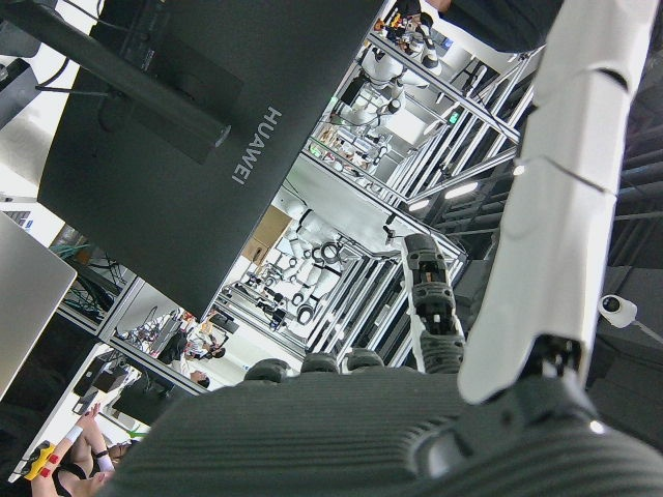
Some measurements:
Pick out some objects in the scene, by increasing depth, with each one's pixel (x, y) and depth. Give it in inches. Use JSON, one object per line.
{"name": "black Huawei monitor", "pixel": [178, 210], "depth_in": 25.7}
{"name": "silver monitor", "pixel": [33, 282], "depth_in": 29.0}

